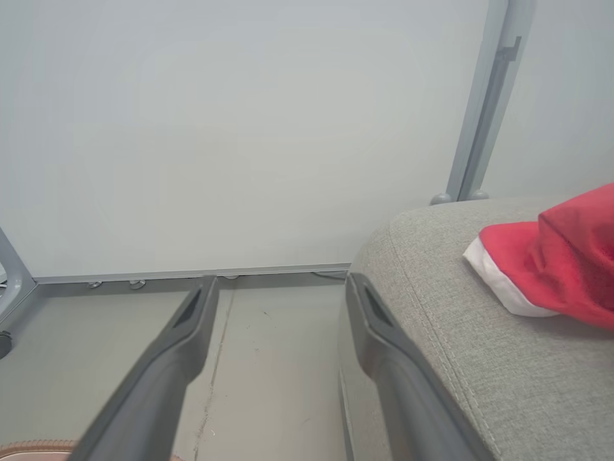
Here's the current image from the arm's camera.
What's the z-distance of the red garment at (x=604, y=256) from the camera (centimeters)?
18.3

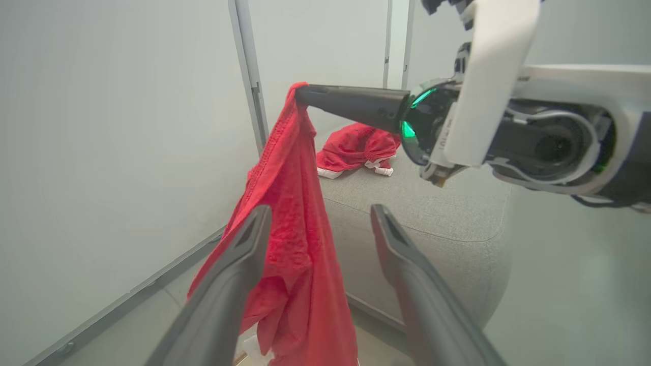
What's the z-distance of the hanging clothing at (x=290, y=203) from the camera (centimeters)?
18.9

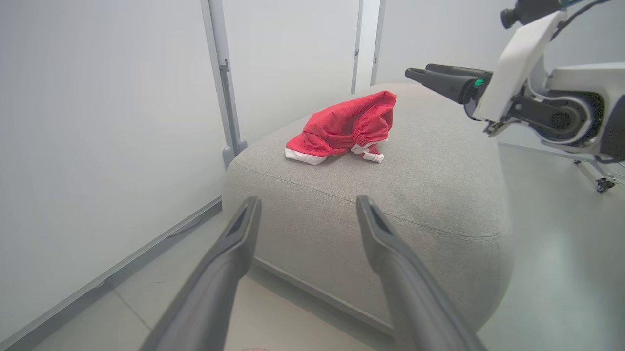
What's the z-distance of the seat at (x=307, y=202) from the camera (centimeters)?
41.9

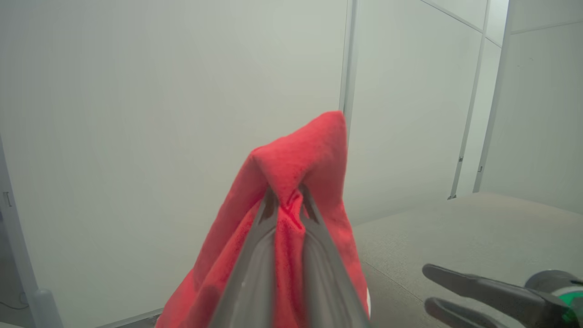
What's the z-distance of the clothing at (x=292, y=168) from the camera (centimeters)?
8.5

